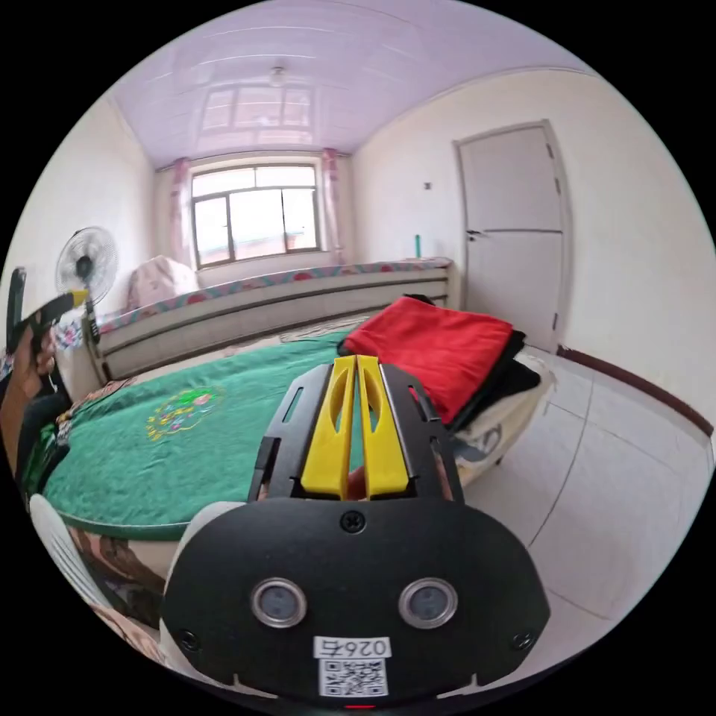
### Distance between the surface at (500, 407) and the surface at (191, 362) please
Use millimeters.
about 1515 mm

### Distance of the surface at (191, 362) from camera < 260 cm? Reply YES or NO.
YES

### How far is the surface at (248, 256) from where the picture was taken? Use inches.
about 138 in

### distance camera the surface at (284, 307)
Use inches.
about 73 in

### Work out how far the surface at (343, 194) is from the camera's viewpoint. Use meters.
about 3.73 m

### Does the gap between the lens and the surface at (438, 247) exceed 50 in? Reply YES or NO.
YES

